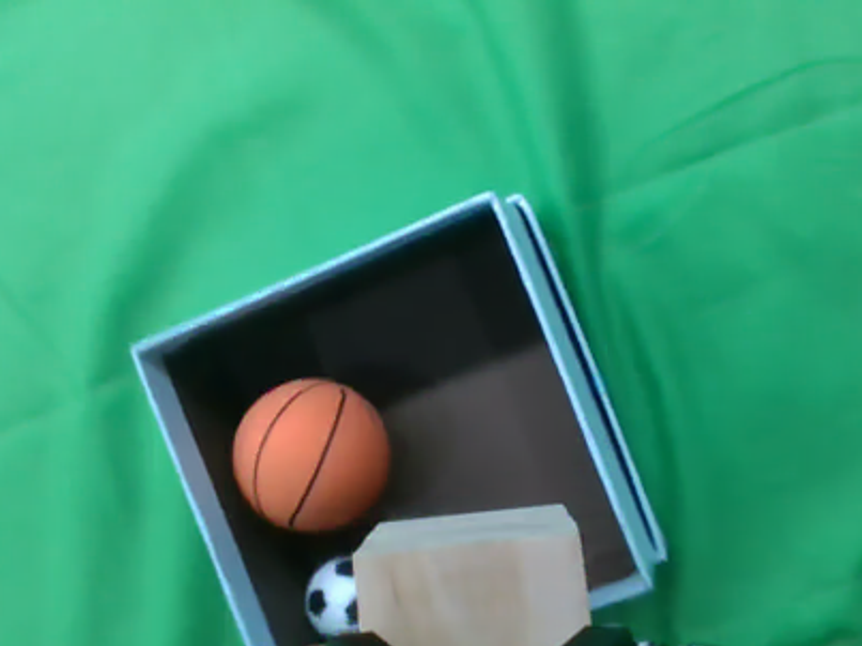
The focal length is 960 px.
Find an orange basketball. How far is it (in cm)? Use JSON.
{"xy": [311, 445], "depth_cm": 35.6}
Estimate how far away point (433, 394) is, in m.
0.407
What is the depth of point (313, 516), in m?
0.363
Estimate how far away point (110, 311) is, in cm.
42.9
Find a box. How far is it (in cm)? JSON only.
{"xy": [431, 319], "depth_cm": 40.6}
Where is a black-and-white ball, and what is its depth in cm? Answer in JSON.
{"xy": [330, 597], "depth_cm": 38.1}
